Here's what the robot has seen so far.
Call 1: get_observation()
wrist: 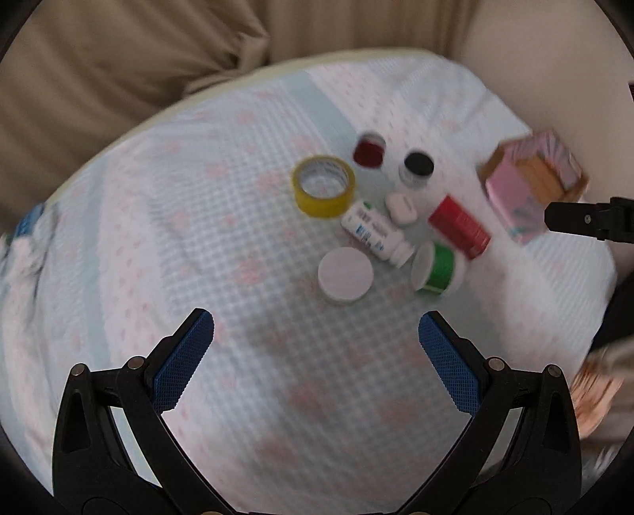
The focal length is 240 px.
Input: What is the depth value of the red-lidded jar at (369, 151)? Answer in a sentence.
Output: The red-lidded jar at (369, 151) lies at roughly 14.9 inches from the camera.
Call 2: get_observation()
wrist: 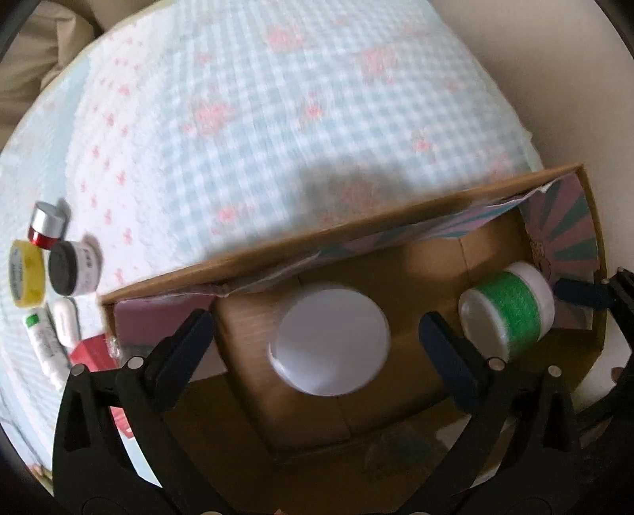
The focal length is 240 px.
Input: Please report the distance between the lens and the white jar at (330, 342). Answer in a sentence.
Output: Looking through the camera, the white jar at (330, 342) is about 4.8 inches away.
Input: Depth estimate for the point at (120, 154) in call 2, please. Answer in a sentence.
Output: The point at (120, 154) in call 2 lies at roughly 6.8 inches from the camera.
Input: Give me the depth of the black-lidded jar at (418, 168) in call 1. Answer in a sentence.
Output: Along the camera's viewing axis, the black-lidded jar at (418, 168) in call 1 is 14.2 inches out.
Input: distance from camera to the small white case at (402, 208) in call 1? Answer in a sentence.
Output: The small white case at (402, 208) in call 1 sits 14.1 inches from the camera.
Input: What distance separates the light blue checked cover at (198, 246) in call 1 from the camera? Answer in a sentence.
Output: The distance from the camera to the light blue checked cover at (198, 246) in call 1 is 13.7 inches.
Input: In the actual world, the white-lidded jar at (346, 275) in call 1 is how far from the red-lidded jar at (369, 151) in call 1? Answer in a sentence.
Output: The real-world distance between the white-lidded jar at (346, 275) in call 1 and the red-lidded jar at (369, 151) in call 1 is approximately 8.4 inches.
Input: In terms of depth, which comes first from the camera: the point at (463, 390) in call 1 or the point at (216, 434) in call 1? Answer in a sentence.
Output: From the camera's viewpoint, the closer of the point at (463, 390) in call 1 and the point at (216, 434) in call 1 is the point at (463, 390) in call 1.
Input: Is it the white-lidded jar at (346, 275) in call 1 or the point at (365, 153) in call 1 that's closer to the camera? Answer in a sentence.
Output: Comparing the white-lidded jar at (346, 275) in call 1 and the point at (365, 153) in call 1, the smaller distance from the camera belongs to the white-lidded jar at (346, 275) in call 1.
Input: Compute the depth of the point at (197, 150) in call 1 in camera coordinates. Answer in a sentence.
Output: The z-distance from the camera to the point at (197, 150) in call 1 is 17.1 inches.
